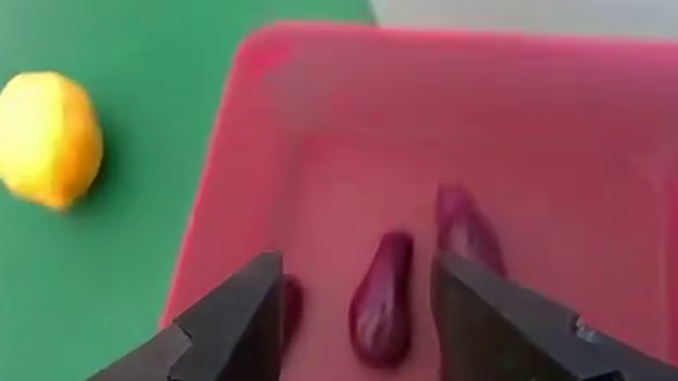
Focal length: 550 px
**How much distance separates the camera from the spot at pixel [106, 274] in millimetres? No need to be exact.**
261

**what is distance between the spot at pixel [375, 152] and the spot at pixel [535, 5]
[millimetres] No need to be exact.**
94

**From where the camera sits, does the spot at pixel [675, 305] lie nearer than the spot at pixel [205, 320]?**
no

